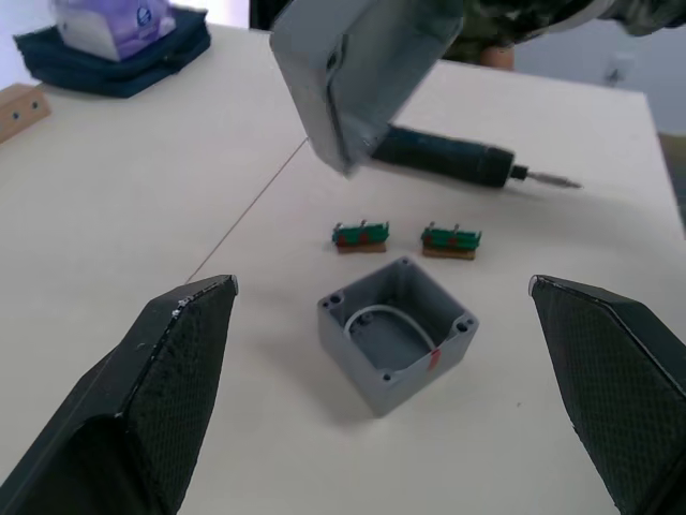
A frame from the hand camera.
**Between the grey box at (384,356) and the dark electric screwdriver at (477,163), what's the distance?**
230 millimetres

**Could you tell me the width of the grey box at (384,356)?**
85 millimetres

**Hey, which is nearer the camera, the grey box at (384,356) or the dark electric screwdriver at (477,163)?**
the grey box

